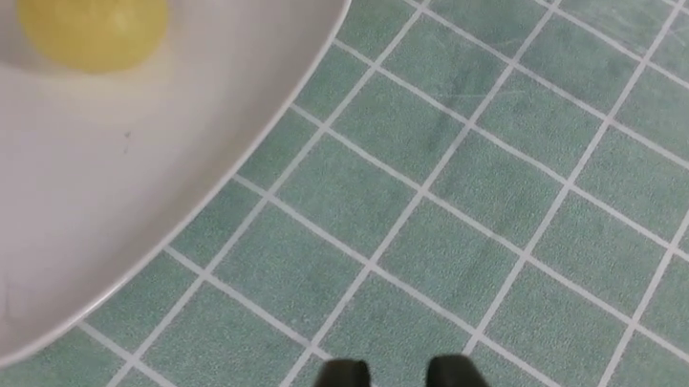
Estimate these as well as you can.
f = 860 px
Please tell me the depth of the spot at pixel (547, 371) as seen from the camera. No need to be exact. 32cm.
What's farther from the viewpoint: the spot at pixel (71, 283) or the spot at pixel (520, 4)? Farther: the spot at pixel (520, 4)
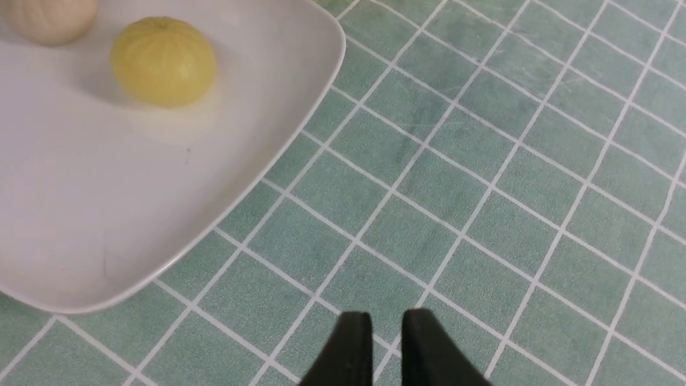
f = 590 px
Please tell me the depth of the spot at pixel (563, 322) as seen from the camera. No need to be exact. 32cm.
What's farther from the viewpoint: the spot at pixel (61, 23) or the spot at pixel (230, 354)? Farther: the spot at pixel (61, 23)
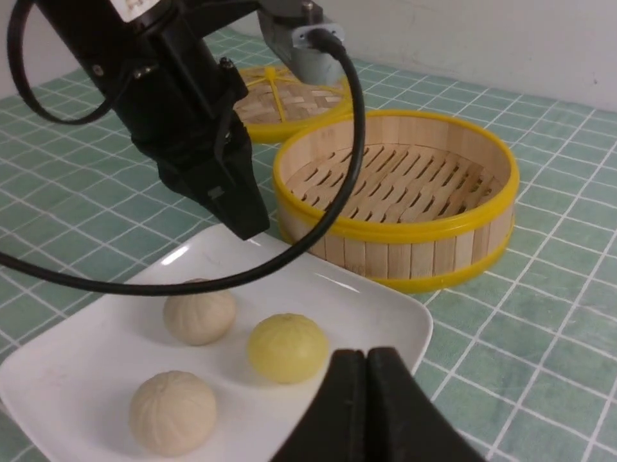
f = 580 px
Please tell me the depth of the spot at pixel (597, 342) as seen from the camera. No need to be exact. 42cm.
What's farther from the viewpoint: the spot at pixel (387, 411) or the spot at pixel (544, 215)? Farther: the spot at pixel (544, 215)
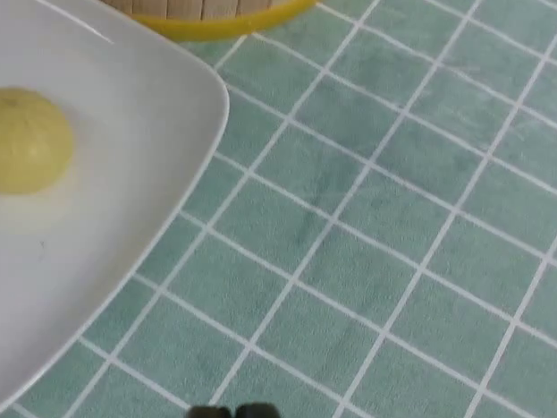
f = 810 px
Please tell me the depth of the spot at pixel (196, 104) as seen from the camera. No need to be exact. 41cm.
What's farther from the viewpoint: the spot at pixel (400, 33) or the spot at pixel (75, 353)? Farther: the spot at pixel (400, 33)
